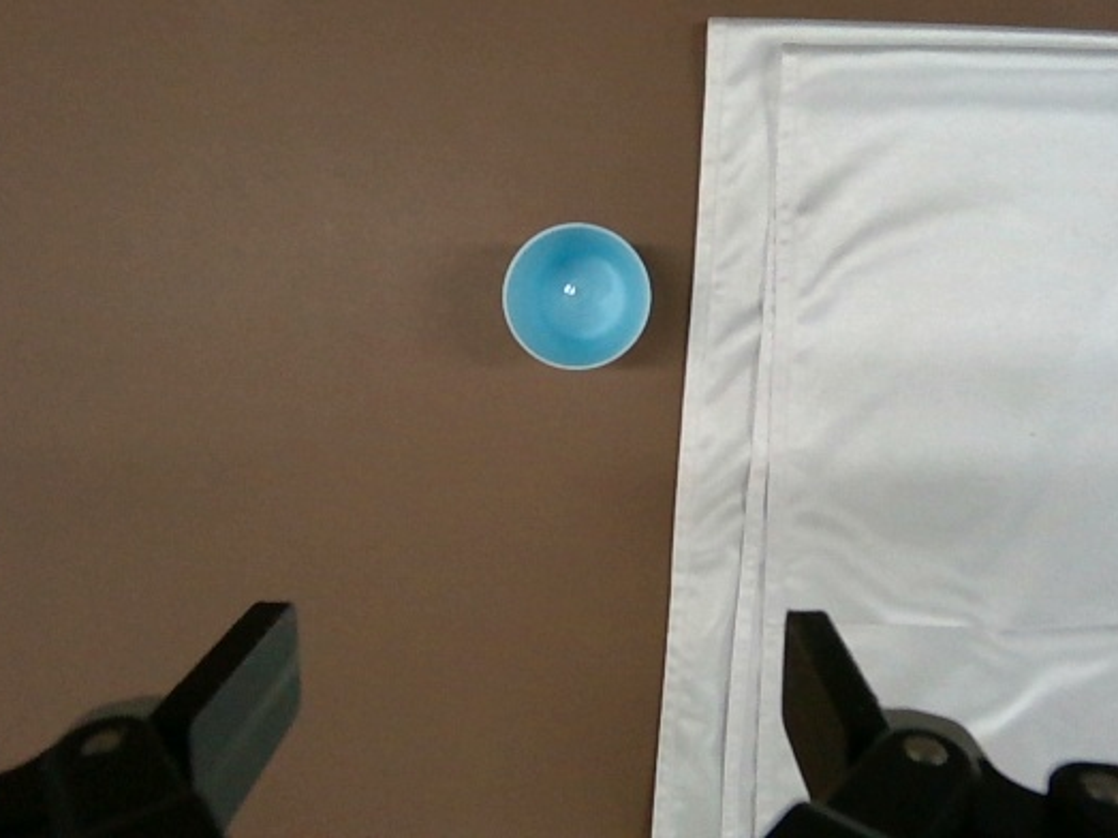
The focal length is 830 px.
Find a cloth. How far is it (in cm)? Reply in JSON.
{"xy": [980, 394], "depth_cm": 50.8}
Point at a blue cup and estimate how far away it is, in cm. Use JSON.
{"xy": [576, 287], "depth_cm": 51.2}
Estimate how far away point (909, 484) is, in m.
0.511
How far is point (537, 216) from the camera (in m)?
0.514
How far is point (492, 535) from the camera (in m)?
0.521
